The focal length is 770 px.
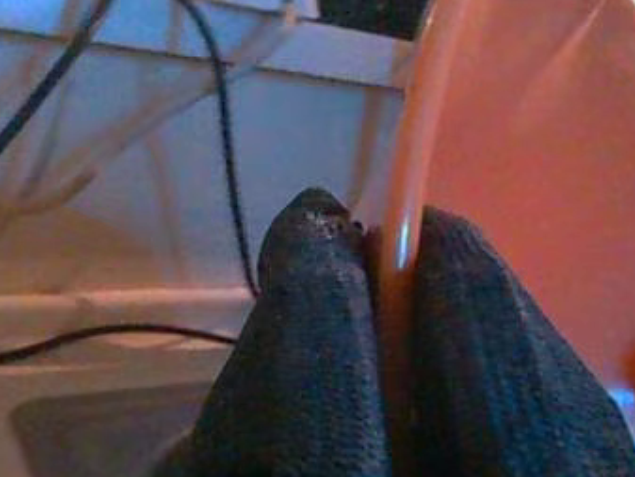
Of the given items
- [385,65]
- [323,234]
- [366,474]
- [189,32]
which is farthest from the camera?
[385,65]

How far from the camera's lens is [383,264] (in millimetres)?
80

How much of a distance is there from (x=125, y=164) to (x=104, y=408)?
0.498 feet

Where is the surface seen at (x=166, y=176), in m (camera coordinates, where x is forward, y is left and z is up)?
(0.508, 0.101, 0.042)

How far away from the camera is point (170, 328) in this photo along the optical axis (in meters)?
0.525

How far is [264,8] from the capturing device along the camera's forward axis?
0.465 meters

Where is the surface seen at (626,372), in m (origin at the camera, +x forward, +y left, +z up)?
(0.216, -0.086, -0.037)

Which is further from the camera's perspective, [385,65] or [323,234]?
[385,65]

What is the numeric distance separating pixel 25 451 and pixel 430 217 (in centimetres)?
36.0

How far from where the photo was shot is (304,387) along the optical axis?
0.062 m

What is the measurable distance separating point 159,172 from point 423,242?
0.439 m

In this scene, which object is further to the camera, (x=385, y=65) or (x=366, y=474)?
(x=385, y=65)

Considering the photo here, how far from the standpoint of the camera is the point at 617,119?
7.15 inches

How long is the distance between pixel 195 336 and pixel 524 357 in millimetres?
482

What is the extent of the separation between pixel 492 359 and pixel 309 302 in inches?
0.66

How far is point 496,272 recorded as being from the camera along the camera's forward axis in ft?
0.251

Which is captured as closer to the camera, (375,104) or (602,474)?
(602,474)

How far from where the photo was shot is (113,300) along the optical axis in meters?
0.513

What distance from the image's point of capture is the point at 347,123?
0.575 meters

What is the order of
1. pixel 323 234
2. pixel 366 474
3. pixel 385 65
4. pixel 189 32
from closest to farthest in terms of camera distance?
pixel 366 474 < pixel 323 234 < pixel 189 32 < pixel 385 65

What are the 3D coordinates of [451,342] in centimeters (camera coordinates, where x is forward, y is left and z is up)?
(7.1, -1.2, -0.9)

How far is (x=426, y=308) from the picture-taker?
0.250 feet
